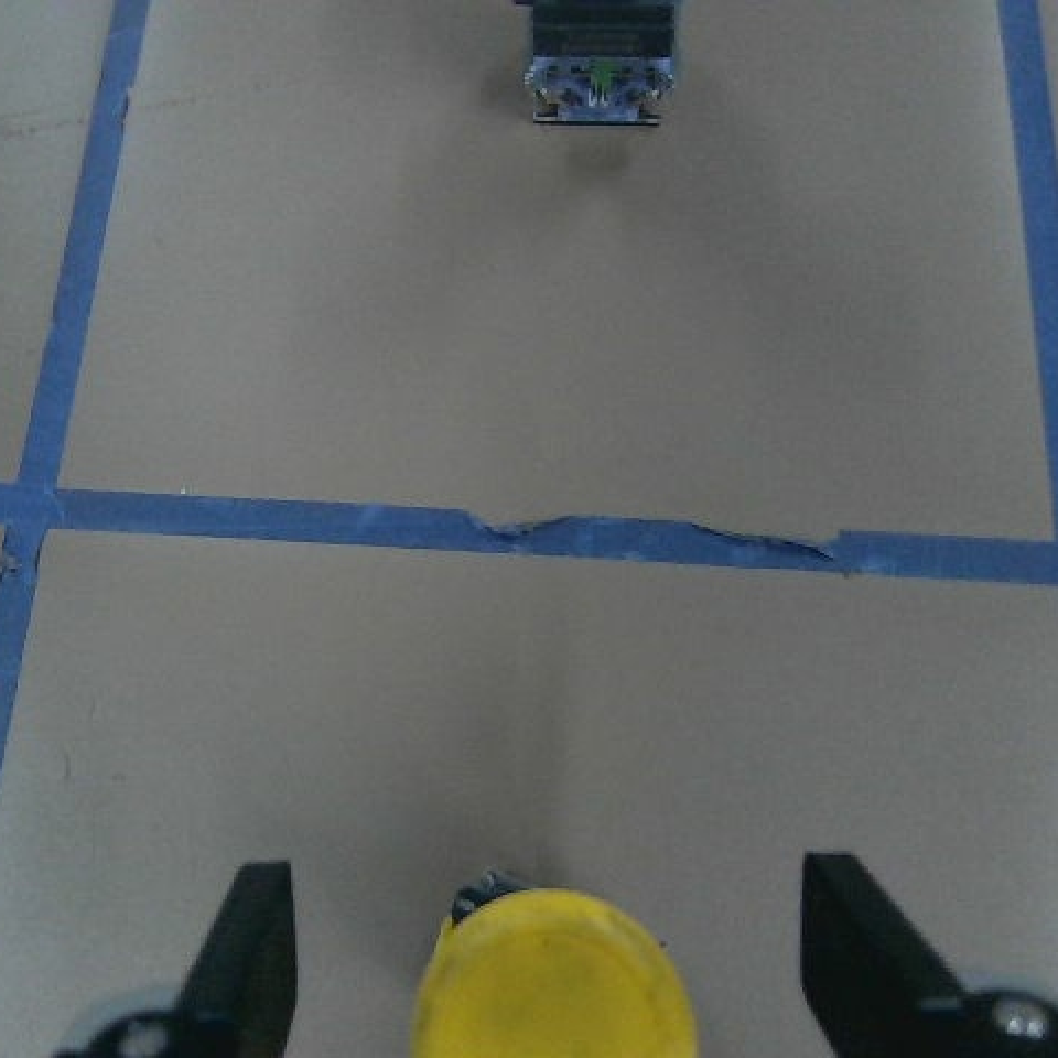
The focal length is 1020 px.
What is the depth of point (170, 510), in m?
0.243
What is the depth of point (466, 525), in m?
0.237
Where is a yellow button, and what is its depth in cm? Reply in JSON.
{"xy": [549, 1008], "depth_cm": 17.3}
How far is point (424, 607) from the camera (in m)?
0.233
